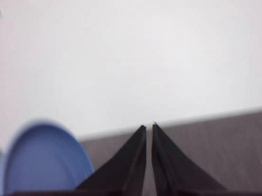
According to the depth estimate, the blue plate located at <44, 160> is 345 millimeters from the camera.
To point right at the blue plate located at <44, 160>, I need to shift 165 millimeters to the left and 171 millimeters down.
